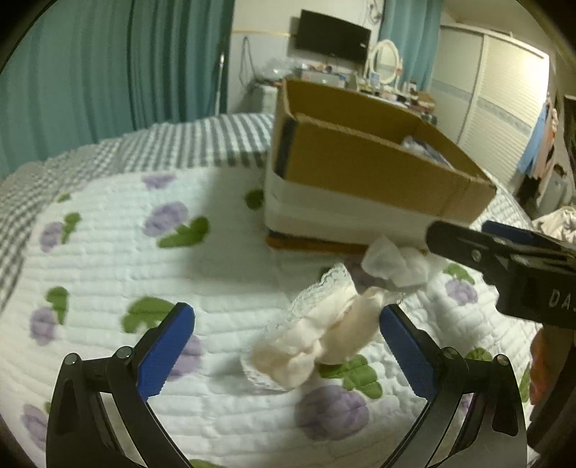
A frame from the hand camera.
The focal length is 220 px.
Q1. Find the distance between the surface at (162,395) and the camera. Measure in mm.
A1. 100 millimetres

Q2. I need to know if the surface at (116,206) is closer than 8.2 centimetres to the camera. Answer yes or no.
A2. No

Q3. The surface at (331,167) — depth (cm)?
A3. 12.6 centimetres

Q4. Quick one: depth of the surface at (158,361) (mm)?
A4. 68 millimetres

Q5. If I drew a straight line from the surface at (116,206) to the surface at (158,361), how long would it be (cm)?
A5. 20.2 centimetres

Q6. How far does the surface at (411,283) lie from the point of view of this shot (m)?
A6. 0.169 metres

